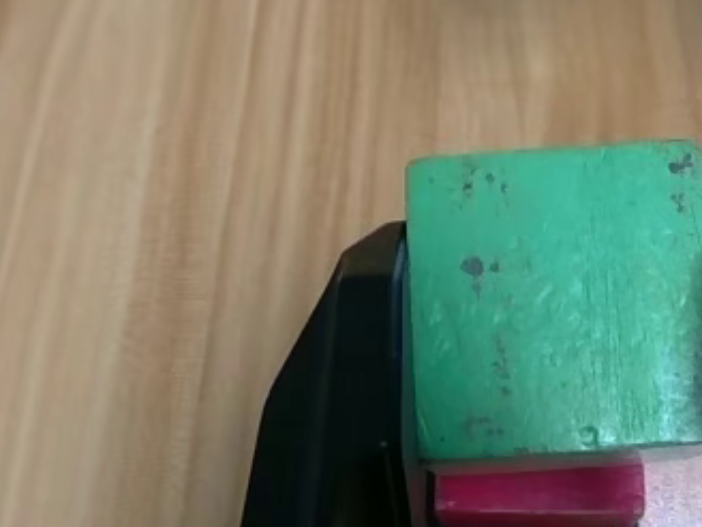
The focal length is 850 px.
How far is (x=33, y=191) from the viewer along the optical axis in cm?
24.4

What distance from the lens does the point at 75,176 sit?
0.802ft

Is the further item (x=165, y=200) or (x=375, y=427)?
(x=165, y=200)

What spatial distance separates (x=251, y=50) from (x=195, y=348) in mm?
91

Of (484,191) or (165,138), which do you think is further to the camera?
(165,138)

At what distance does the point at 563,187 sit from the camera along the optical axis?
4.55 inches

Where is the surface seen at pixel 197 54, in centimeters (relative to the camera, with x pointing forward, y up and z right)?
(25.6, 6.3, -4.5)

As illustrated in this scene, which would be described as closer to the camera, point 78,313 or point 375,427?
point 375,427

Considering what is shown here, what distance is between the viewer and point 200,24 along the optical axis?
26.0 centimetres

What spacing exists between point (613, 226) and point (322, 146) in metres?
0.137

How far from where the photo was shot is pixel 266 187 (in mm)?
237

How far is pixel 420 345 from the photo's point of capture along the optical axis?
0.113 metres

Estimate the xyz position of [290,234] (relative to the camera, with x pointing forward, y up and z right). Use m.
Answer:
(0.231, 0.008, -0.016)

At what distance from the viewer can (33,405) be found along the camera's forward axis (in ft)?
0.726

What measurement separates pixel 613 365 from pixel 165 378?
139mm

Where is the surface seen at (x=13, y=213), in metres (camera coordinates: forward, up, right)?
(0.242, 0.014, -0.092)

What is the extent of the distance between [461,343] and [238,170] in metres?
0.141

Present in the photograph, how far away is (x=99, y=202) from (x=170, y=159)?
22mm

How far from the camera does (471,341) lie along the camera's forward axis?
0.367ft

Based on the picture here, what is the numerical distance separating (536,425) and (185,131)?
0.548ft

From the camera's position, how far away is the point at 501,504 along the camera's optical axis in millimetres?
142

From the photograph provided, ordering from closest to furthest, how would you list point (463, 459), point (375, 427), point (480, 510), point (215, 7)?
1. point (375, 427)
2. point (463, 459)
3. point (480, 510)
4. point (215, 7)

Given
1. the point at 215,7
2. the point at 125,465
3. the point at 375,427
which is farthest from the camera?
the point at 215,7
